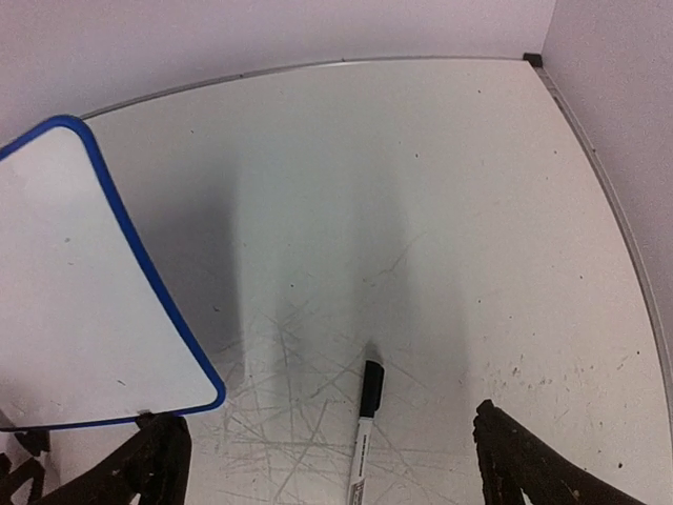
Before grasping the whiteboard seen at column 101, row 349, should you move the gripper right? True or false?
false
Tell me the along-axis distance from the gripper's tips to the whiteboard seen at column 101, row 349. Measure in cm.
about 8.9 centimetres
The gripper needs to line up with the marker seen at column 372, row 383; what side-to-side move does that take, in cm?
2.9 centimetres to the right
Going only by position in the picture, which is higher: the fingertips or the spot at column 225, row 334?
the spot at column 225, row 334
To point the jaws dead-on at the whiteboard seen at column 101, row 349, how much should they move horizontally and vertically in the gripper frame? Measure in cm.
15.1 centimetres to the left, 5.8 centimetres down
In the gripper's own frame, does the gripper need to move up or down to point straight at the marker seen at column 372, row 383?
down
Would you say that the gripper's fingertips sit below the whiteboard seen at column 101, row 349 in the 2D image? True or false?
true
